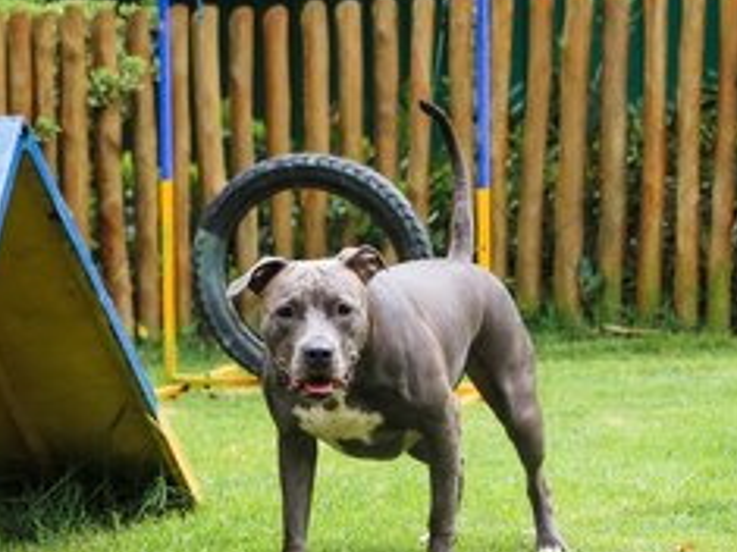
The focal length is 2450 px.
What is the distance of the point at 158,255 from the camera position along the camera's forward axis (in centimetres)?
1396

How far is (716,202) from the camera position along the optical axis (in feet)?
44.7

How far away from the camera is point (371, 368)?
691 centimetres

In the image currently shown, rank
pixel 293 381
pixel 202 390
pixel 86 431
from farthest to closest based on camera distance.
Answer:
pixel 202 390
pixel 86 431
pixel 293 381

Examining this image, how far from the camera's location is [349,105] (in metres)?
13.8

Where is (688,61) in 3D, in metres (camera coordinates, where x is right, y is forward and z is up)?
(1.77, 13.57, 1.18)

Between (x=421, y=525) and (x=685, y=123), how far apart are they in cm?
614

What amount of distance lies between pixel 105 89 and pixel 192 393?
2501 mm

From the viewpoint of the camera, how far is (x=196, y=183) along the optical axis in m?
14.2

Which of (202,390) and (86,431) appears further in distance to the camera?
(202,390)

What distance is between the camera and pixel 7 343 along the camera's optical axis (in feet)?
26.7

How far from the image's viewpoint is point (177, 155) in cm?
1399

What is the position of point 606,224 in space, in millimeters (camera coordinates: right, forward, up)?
(1337, 13782, 290)

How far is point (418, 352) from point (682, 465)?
6.95ft

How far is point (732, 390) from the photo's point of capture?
11178mm

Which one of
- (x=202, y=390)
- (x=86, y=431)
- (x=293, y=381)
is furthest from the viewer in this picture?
(x=202, y=390)

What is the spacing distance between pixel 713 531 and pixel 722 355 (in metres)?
5.53

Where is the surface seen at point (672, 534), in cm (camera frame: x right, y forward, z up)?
(92, 743, -78)

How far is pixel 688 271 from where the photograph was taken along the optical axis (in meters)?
13.7

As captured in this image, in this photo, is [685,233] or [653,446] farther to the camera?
[685,233]

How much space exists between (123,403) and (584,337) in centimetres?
590

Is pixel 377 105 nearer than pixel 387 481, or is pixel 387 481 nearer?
pixel 387 481

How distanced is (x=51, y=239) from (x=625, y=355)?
5.76 meters
